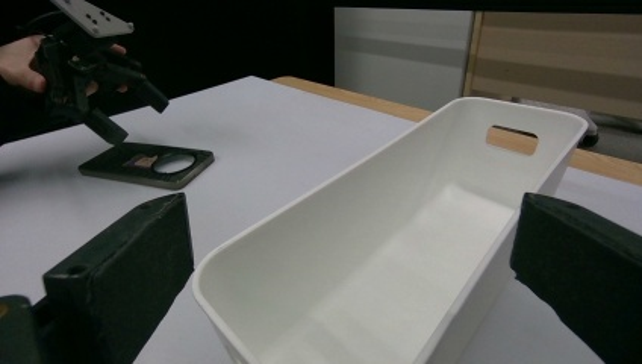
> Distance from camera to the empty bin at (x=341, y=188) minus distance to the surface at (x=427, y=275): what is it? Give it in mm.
-42 mm.
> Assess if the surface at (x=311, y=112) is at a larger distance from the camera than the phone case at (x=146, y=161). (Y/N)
Y.
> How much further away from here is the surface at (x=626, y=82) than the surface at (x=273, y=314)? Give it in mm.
894 mm.
